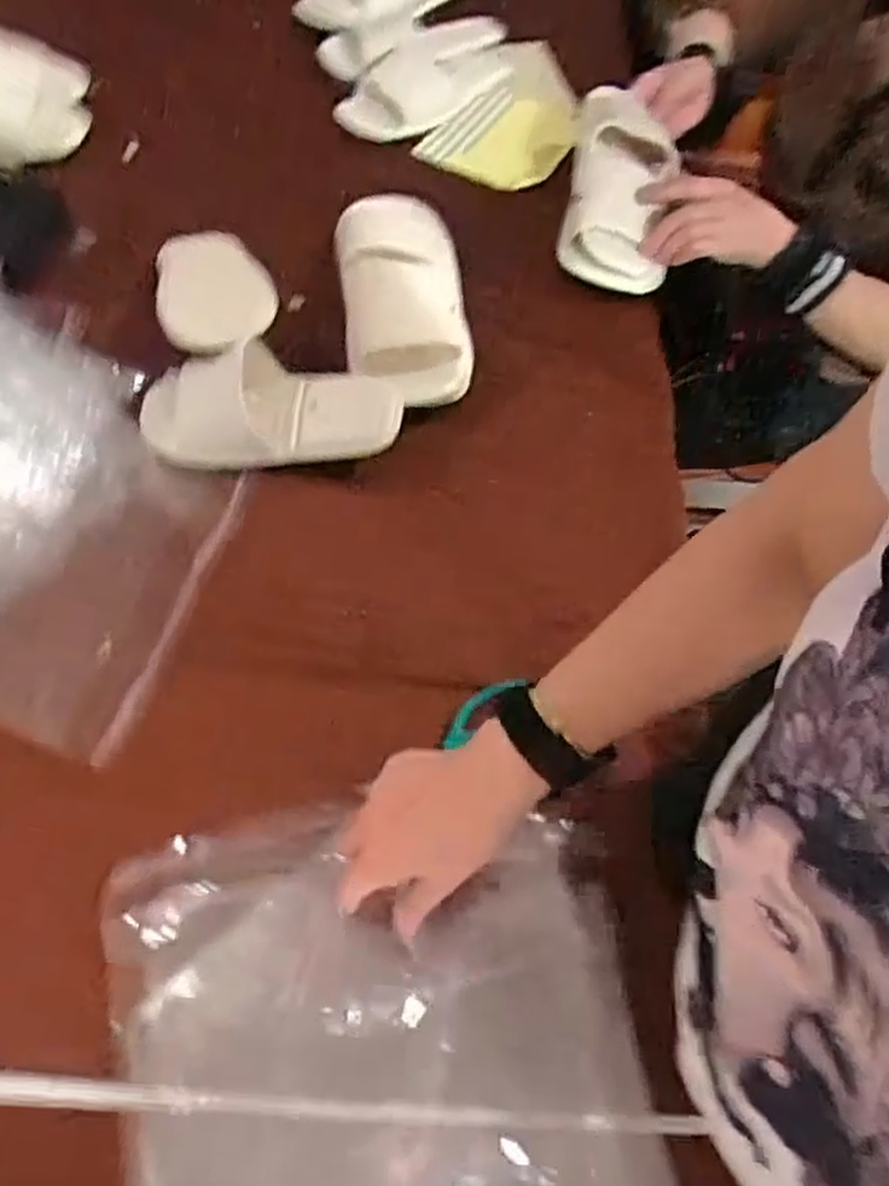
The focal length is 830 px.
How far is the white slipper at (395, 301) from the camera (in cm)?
79.8
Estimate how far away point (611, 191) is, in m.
0.849
